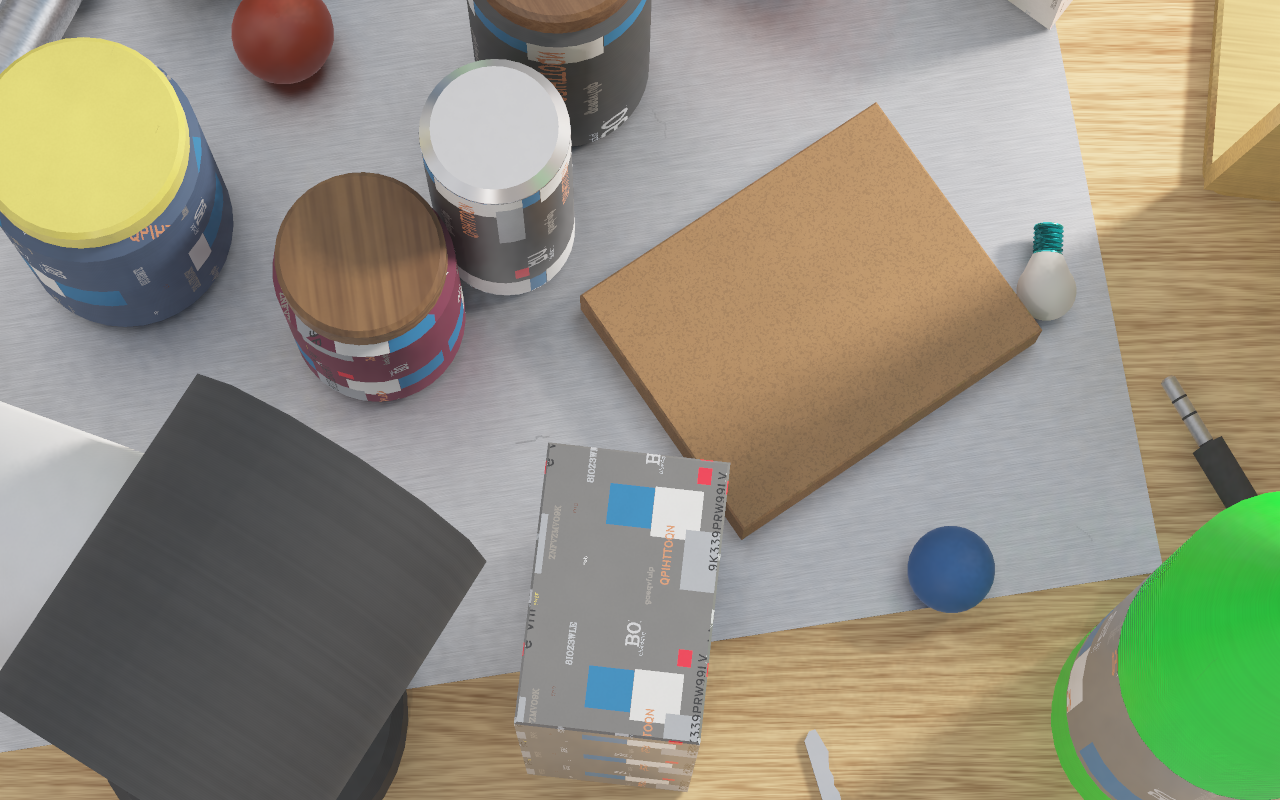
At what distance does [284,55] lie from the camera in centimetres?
116.8

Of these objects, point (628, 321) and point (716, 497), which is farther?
point (628, 321)

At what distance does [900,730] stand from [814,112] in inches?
9.68

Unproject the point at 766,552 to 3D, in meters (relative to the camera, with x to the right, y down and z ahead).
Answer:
(0.048, 0.058, 1.162)

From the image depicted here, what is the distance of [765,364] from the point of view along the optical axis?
1.155 metres

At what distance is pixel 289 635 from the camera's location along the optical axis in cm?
71.2

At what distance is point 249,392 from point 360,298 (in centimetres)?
11.2

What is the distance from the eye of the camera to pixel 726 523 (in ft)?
3.819

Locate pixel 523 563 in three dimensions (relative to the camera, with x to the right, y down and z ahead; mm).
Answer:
(-44, 62, 1160)

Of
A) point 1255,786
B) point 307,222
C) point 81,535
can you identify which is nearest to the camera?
point 81,535

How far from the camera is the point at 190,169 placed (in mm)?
1086

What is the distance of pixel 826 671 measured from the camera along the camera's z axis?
45.38 inches

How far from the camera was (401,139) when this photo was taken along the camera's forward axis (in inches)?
47.10

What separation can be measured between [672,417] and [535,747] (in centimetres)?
16.2

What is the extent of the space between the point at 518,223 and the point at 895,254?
163mm

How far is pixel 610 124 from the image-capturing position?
46.48 inches

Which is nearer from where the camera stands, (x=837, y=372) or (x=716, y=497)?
(x=716, y=497)
